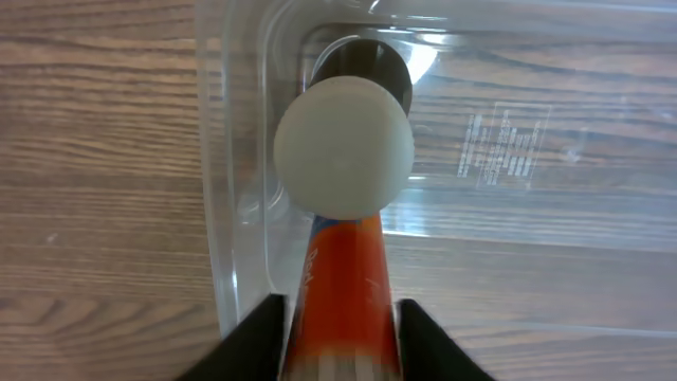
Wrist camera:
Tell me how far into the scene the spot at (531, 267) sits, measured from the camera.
About 0.213m.
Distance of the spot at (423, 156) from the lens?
The camera is 0.188m from the spot at (423, 156).
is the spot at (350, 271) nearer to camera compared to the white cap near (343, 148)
no
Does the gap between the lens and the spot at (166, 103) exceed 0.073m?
yes
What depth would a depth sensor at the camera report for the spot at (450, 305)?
Close to 0.225m.
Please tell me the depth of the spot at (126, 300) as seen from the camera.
0.228m, roughly.
